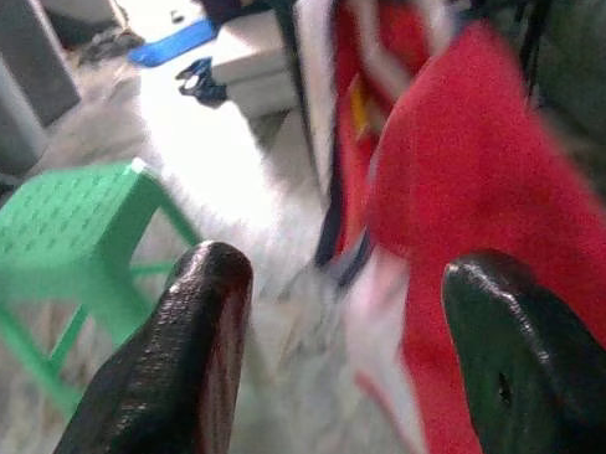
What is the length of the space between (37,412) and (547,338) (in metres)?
1.151

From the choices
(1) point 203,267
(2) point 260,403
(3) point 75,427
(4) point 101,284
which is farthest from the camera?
(2) point 260,403

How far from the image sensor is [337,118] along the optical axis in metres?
0.269

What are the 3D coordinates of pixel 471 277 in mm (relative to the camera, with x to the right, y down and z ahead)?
(30, 9, 89)

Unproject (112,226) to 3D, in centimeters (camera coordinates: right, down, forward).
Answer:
(-28.2, 0.0, 75.4)

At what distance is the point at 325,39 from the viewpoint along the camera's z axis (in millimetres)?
256

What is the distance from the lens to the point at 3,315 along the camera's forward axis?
2.656 ft

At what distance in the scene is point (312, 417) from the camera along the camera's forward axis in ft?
2.878

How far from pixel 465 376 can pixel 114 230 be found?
0.734 m

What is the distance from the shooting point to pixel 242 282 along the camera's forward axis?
0.093 meters

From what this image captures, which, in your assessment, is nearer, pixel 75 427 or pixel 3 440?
pixel 75 427

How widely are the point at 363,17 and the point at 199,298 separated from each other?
0.661 ft

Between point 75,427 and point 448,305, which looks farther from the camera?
point 448,305

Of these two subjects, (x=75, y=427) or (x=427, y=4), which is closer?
(x=75, y=427)

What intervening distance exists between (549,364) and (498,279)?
0.021 meters

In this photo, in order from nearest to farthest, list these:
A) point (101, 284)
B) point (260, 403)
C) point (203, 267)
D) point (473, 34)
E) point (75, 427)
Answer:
point (75, 427) < point (203, 267) < point (473, 34) < point (101, 284) < point (260, 403)

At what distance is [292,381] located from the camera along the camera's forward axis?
93.9 cm

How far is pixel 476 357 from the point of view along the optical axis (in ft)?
0.283

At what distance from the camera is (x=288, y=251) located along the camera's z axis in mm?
1196

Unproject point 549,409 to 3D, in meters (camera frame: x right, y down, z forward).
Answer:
(0.030, 0.022, 0.060)

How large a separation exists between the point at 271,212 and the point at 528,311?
1252 mm

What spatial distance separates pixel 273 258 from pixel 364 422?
0.460 meters

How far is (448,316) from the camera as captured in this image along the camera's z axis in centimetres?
10.3
